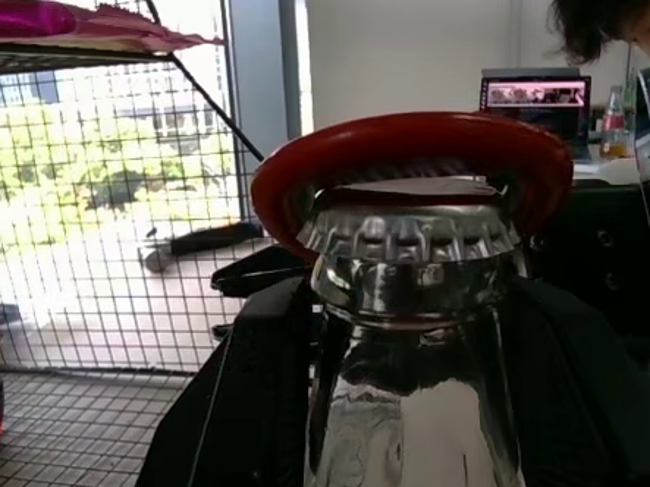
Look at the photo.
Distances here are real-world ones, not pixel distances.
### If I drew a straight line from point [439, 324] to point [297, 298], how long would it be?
2.2 centimeters.

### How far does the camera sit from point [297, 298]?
8.9 centimeters.

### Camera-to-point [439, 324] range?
8.1 centimeters.

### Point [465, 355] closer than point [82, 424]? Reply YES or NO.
YES.

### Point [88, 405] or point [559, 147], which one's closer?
Point [559, 147].

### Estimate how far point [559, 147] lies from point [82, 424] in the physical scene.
33.7 centimeters.

